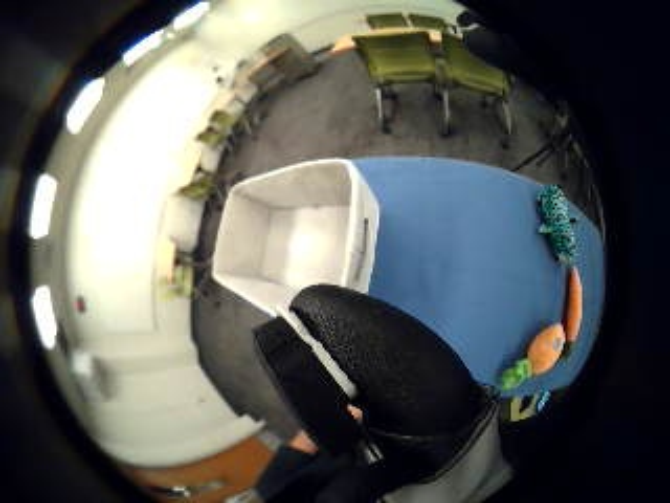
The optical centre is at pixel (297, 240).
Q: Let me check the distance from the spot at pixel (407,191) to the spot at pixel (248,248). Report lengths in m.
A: 0.40 metres
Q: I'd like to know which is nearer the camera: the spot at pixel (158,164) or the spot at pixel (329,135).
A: the spot at pixel (329,135)
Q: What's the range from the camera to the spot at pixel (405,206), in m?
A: 0.28 metres
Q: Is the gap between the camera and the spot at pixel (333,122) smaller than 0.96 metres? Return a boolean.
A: false
